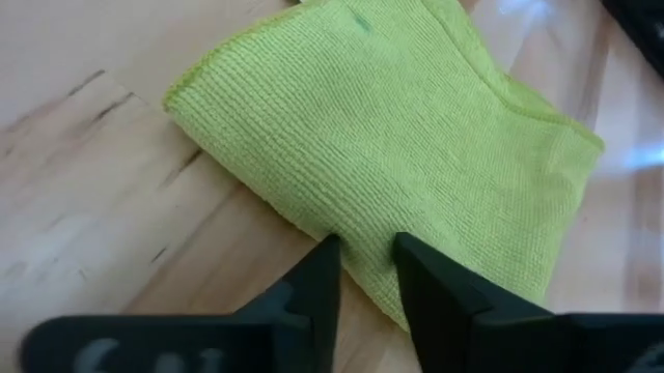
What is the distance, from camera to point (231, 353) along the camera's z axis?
36mm

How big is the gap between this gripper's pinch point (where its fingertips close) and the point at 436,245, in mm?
31

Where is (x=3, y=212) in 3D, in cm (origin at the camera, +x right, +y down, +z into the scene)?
(-8.1, 0.6, 8.2)

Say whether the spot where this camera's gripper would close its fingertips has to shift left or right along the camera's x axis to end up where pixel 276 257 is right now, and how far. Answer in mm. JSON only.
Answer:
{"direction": "left", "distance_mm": 29}

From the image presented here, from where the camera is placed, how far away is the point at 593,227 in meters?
0.21

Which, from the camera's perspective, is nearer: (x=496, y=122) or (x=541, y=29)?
(x=496, y=122)

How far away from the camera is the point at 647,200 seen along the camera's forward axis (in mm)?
259

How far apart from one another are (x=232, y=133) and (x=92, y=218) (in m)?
0.04

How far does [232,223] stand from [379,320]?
6.2cm

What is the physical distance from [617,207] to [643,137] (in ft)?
0.37

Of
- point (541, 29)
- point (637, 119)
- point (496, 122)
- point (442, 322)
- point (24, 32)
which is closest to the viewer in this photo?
point (442, 322)

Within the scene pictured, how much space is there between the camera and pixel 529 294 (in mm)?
145

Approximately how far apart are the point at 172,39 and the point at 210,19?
1.8cm

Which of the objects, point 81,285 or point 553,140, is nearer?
point 81,285

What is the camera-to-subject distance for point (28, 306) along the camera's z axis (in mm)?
79

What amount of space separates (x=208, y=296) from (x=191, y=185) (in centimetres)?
3.4

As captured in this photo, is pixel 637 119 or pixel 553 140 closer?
pixel 553 140

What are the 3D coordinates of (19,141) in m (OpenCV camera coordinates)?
(-0.083, -0.013, 0.087)

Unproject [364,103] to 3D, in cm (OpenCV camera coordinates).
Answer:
(1.1, -3.3, 12.7)

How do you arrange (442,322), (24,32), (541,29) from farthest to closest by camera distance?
1. (541,29)
2. (24,32)
3. (442,322)

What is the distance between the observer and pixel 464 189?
151mm

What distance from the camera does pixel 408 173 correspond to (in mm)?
130

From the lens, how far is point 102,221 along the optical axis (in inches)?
3.56

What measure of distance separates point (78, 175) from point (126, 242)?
0.02 m

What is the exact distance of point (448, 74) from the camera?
168 mm

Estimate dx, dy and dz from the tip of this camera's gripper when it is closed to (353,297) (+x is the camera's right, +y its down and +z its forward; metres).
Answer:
(-0.004, 0.019, 0.009)

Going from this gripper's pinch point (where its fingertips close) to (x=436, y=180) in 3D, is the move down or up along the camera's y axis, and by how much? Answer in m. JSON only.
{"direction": "up", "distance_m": 0.023}
